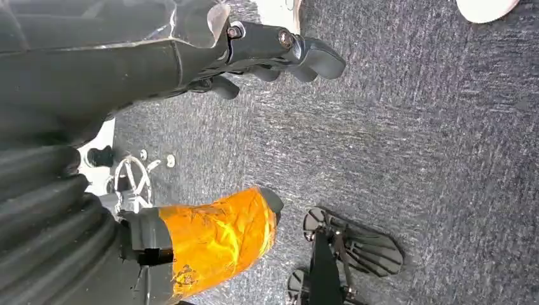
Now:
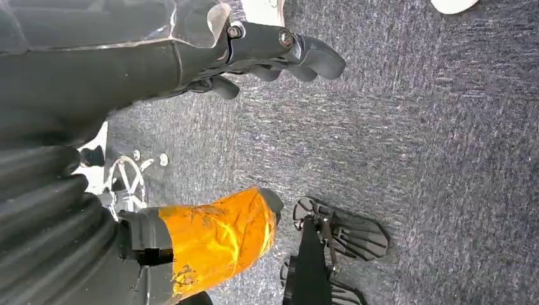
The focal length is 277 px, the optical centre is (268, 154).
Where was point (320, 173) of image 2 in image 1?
[333, 183]
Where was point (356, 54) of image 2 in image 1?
[375, 62]
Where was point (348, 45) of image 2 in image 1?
[367, 52]
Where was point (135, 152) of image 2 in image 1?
[142, 151]
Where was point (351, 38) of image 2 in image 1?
[370, 45]
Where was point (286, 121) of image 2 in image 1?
[299, 128]
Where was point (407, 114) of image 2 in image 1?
[427, 127]
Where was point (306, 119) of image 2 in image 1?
[320, 127]
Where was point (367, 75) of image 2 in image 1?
[386, 84]
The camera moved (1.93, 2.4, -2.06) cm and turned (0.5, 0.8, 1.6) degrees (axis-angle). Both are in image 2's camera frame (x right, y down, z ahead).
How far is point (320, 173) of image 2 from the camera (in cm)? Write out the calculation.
Same point in image 1: (333, 183)
Lens distortion: small
Without the rotation = (333, 183) rotated by (-0.5, -0.8, -1.6) degrees = (330, 184)
Parallax in y = 184 - 173 = 11 px
Pixels from centre = 184 - 154 = 30 px
Depth = (focal length × move down - pixels from centre × move ahead) / parallax = (277 × 2.4 - 30 × (-2.06)) / 11 = (664.8 - (-61.8)) / 11 = 726.6 / 11 = 66.1 cm
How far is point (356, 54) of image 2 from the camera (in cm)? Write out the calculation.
Same point in image 1: (375, 62)
Lens distortion: small
Without the rotation = (375, 62) rotated by (-0.5, -0.8, -1.6) degrees = (368, 62)
Parallax in x = 368 - 356 = 12 px
Pixels from centre = 368 - 268 = 100 px
Depth = (focal length × move right - pixels from centre × move ahead) / parallax = (277 × 1.93 - 100 × (-2.06)) / 12 = (534.61 - (-206)) / 12 = 740.61 / 12 = 61.7 cm
